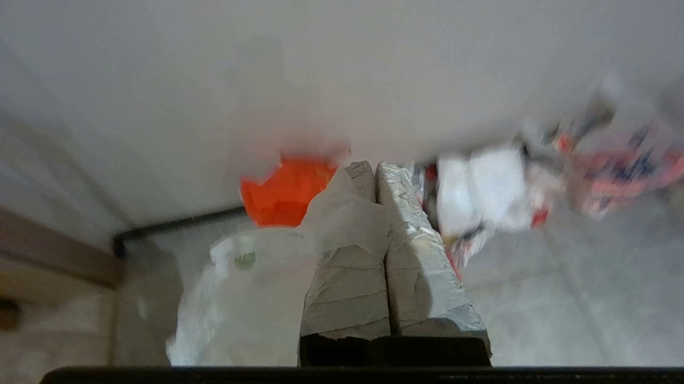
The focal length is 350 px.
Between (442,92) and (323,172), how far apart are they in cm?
31.2

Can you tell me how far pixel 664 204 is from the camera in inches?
39.00

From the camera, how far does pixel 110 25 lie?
46.7 centimetres

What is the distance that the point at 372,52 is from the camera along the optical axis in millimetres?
606

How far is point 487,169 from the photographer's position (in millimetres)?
900

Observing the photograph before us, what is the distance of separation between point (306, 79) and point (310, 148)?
224 millimetres

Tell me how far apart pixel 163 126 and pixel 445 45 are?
1.814ft

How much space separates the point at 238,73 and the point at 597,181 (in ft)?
2.97

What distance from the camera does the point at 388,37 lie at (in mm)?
585

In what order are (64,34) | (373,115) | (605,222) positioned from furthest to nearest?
(605,222) > (373,115) > (64,34)

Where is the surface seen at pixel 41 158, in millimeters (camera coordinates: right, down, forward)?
(-588, -73, 668)

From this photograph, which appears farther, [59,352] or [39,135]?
[59,352]

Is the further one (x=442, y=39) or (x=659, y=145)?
(x=659, y=145)

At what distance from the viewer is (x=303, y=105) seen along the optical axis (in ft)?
2.28

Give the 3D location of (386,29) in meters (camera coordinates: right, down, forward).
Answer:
(0.072, -0.276, 0.571)

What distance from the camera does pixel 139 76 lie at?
0.55 meters

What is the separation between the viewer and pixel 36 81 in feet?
1.70
